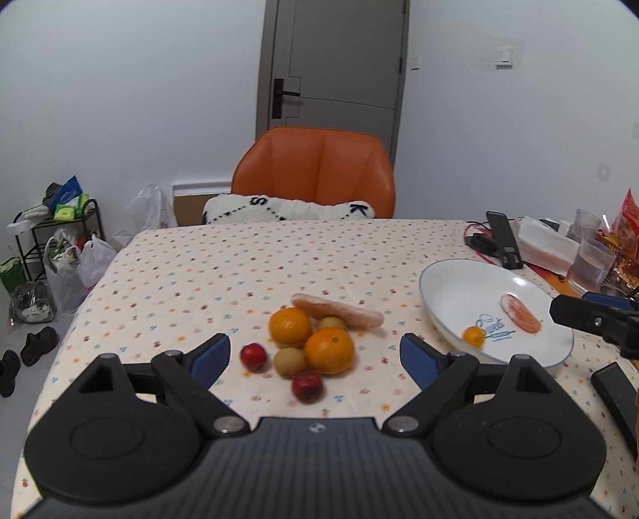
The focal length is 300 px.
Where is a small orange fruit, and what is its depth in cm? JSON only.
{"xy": [329, 350], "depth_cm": 23.3}
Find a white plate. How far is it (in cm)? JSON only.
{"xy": [460, 292], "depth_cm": 35.4}
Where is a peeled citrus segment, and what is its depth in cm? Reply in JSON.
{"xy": [511, 305], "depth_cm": 31.4}
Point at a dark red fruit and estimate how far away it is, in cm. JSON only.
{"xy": [251, 355], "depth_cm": 23.4}
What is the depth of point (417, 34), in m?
1.311
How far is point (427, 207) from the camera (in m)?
1.546
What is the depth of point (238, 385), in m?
0.226
